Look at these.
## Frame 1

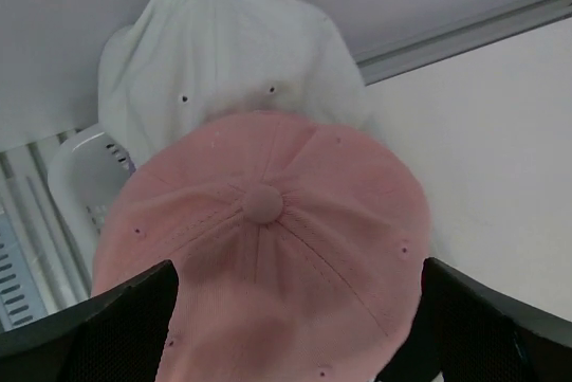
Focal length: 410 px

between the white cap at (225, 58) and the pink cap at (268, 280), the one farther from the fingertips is the white cap.
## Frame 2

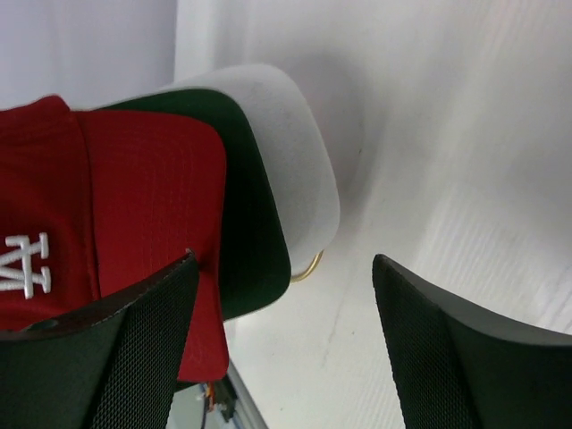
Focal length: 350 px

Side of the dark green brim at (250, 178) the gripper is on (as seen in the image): right
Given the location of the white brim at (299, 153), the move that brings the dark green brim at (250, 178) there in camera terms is 2.9 centimetres right, 1.9 centimetres up and 2.6 centimetres forward.
